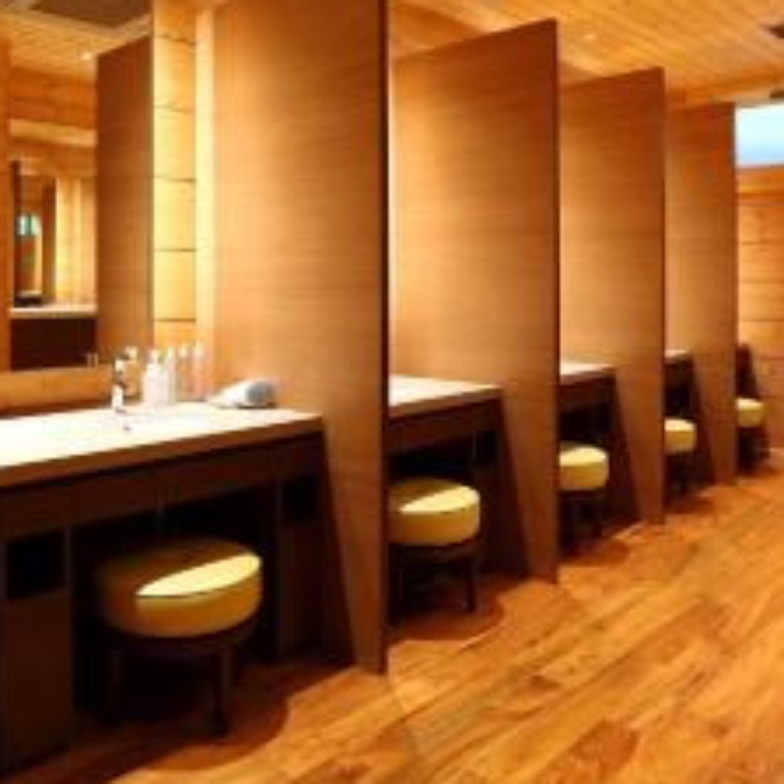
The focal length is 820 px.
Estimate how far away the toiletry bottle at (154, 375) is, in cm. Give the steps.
Edges: (154, 349), (154, 408)
True size ≈ 21.7 cm
Apparent size = 408 - 349 = 59 px
Depth = focal length * true size / apparent size = 820 * 21.7 / 59 = 301.6 cm
